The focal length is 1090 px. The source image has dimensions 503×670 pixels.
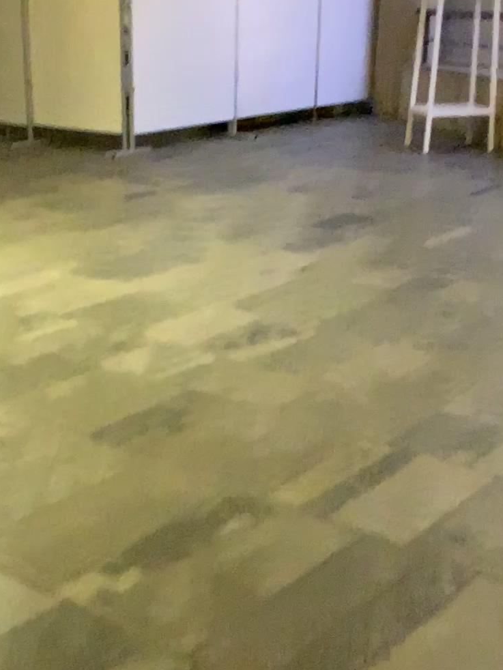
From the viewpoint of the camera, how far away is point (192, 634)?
188 centimetres

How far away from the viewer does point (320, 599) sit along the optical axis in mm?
2016

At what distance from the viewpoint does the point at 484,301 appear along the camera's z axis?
3994 mm

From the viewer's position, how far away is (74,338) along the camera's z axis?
346cm

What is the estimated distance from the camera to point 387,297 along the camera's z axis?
4018 millimetres

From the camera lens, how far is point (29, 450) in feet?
8.56

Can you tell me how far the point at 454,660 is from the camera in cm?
184

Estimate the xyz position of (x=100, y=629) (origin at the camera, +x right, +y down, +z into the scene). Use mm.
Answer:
(-267, 522, 1889)

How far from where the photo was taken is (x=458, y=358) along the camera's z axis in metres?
3.39

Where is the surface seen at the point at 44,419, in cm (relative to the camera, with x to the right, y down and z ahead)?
(-54, 22, 280)

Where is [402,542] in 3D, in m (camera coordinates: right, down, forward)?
(0.31, 0.43, 2.25)

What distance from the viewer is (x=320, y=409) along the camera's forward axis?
2.94 meters
